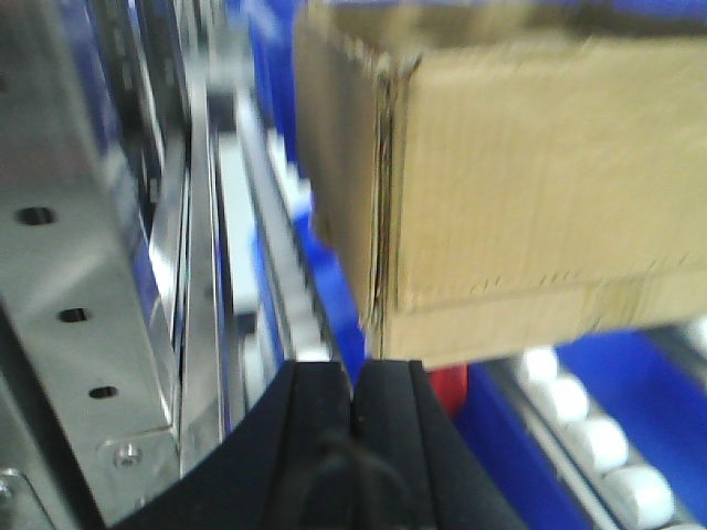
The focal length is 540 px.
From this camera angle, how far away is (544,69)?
0.819ft

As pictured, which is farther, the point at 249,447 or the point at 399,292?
the point at 399,292

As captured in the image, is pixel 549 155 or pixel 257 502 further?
pixel 549 155

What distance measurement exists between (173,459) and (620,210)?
272 millimetres

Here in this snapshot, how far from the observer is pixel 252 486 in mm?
69

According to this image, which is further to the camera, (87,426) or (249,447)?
(87,426)

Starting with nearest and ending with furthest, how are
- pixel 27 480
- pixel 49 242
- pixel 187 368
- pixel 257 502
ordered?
pixel 257 502 < pixel 49 242 < pixel 27 480 < pixel 187 368

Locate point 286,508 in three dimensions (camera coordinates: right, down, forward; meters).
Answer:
(-0.007, 0.033, 0.068)

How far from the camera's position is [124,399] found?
25.3cm

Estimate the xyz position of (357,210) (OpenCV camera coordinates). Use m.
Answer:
(0.009, -0.018, 0.309)

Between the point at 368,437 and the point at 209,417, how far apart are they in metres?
0.24

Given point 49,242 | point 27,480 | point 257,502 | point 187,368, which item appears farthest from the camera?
point 187,368

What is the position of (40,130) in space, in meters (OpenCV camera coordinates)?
(-0.098, -0.036, 0.179)

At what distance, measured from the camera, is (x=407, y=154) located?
0.833 ft

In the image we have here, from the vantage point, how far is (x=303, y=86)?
1.495 feet

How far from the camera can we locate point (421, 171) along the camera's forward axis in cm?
25.9

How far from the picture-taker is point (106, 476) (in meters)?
0.28

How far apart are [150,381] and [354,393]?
0.18 m

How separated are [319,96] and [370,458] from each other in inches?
13.07

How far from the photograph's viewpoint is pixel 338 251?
37.7cm

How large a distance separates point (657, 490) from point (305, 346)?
231 mm

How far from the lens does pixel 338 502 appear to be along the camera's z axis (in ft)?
0.23

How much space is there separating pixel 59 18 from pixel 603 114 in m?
0.24
